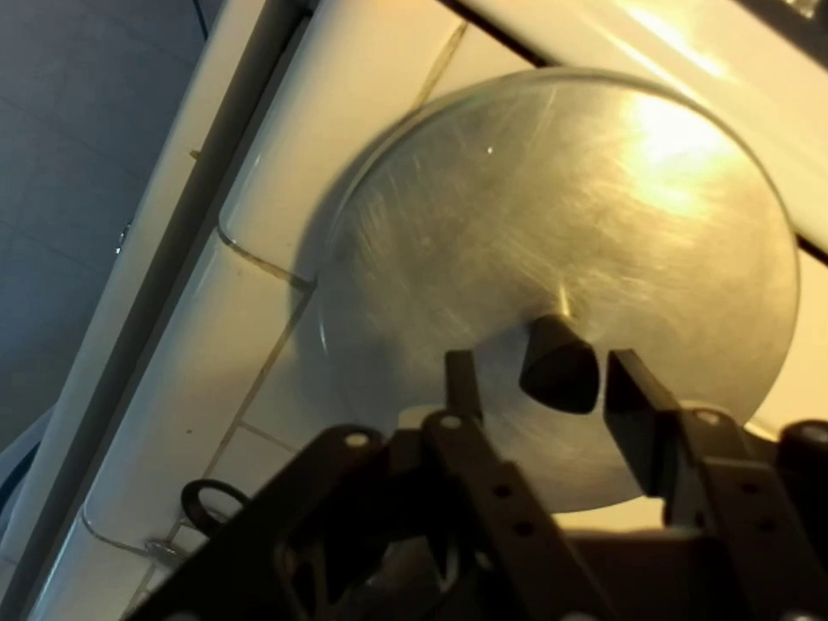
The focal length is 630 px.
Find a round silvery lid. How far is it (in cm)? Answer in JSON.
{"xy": [561, 197], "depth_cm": 18.9}
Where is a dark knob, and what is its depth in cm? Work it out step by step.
Pixel: (558, 380)
Endpoints: (554, 408), (570, 327)
Size in the image = √((570 − 554)² + (408 − 327)²) = 83 px
Physical size ≈ 2.4 cm
Depth = focal length × physical size / size in the image = 630 × 2.4 / 83 = 18.2 cm
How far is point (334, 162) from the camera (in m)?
0.209
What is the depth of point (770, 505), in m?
0.093
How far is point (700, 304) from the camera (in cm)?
20.2
